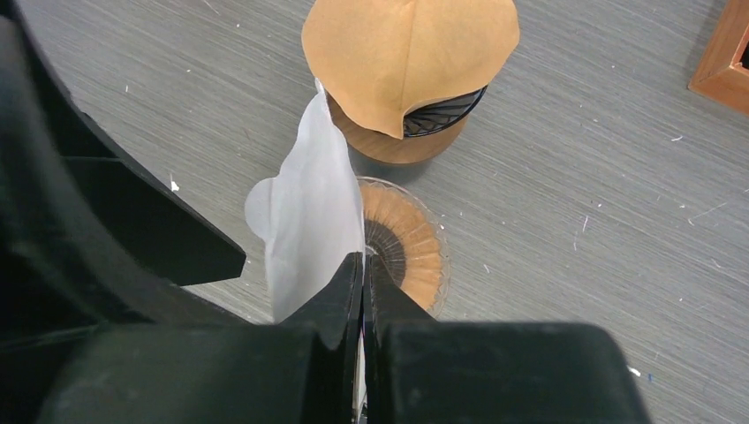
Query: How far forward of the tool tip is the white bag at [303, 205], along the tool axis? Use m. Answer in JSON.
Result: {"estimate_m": 0.020}
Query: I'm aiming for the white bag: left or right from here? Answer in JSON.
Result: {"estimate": "left"}
